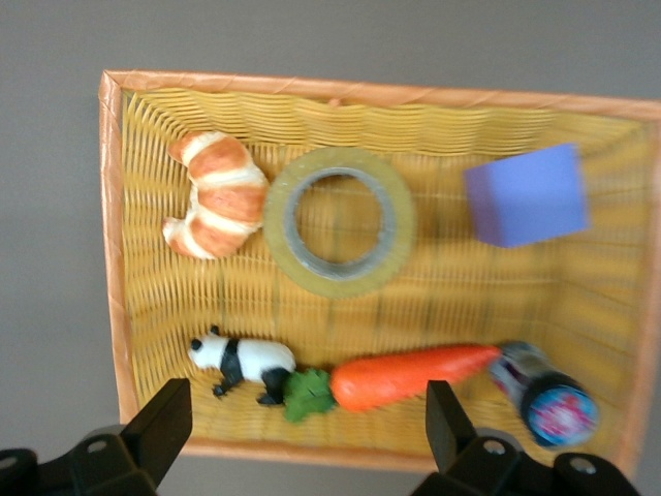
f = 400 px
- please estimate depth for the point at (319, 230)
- Somewhere near 34.6cm.
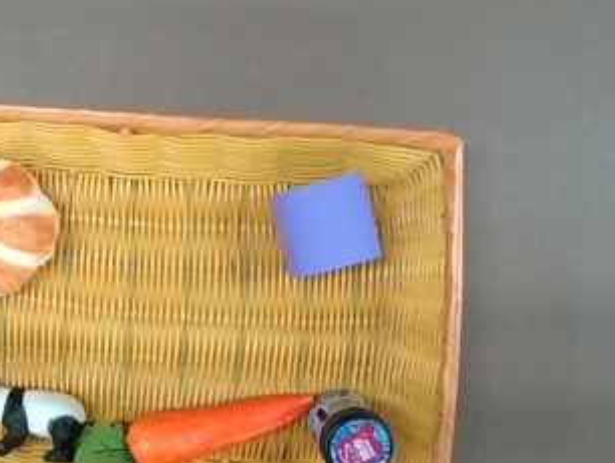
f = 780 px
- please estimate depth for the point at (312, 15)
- Somewhere near 61.3cm.
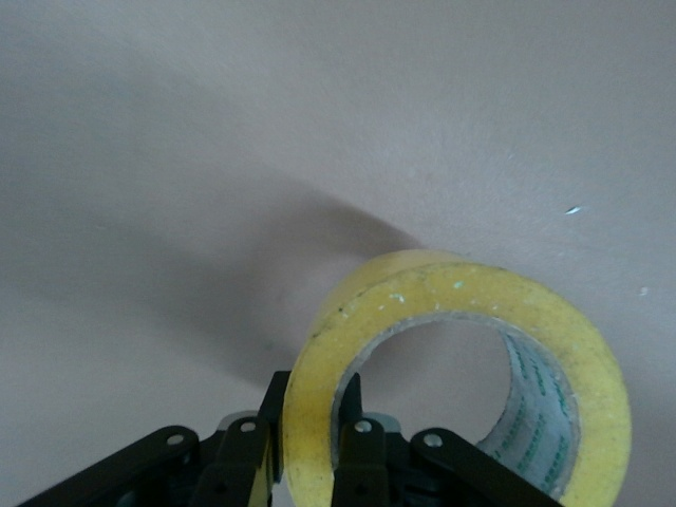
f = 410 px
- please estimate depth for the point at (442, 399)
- Somewhere near 24.8cm.
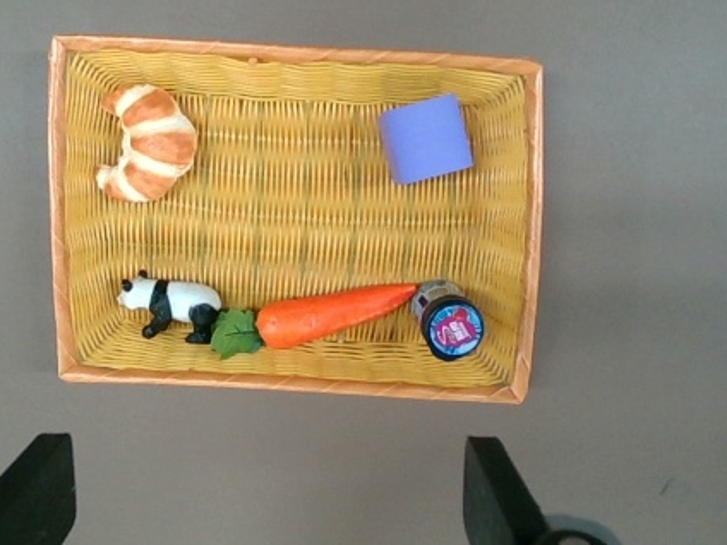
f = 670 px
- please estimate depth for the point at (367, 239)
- Somewhere near 60.1cm.
